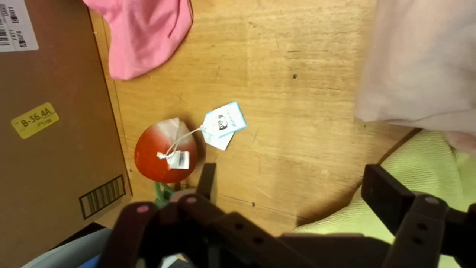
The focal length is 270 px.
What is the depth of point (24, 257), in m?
0.328
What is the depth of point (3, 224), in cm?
30.5
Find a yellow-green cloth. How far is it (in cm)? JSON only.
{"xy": [433, 168], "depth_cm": 22.4}
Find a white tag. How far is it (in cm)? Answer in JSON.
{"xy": [179, 160], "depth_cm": 29.3}
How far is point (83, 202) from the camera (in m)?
0.389
